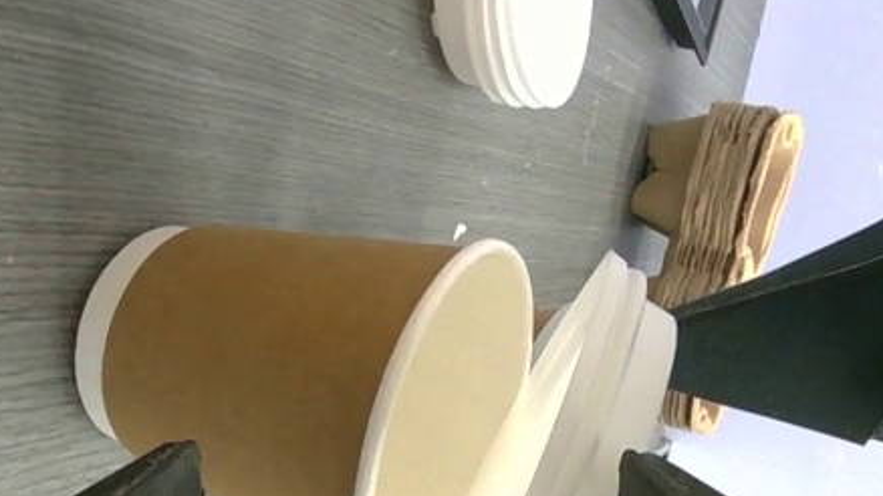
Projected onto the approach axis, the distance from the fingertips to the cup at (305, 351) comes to 3.0 cm.
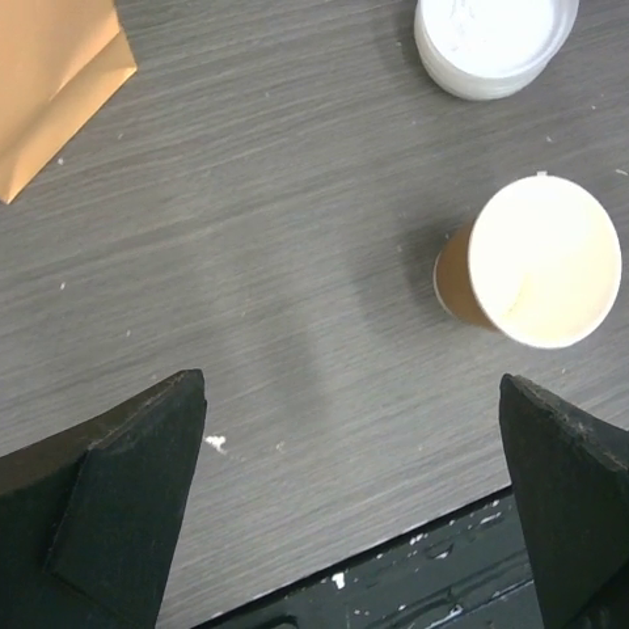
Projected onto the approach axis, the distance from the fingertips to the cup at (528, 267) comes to 17.6 cm.
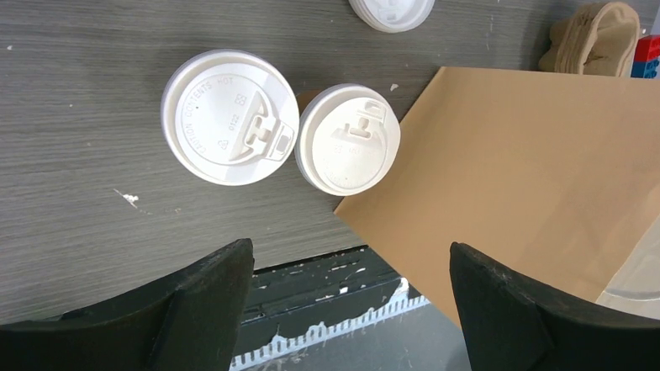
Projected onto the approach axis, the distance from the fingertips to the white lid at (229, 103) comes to 11.5 cm.
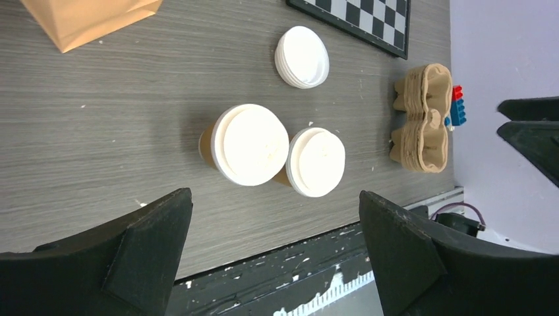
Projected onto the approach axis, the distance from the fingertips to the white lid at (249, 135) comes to 13.1 cm.
